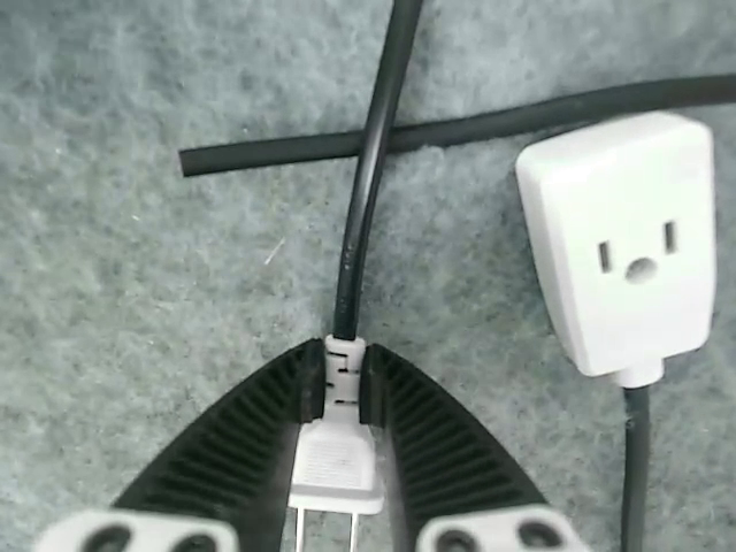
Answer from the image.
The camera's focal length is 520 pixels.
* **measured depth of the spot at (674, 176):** 9.2 centimetres
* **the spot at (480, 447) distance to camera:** 9.2 centimetres
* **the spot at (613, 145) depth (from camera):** 9.1 centimetres
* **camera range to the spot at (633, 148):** 9.0 centimetres
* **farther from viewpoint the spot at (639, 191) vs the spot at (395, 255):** the spot at (395, 255)
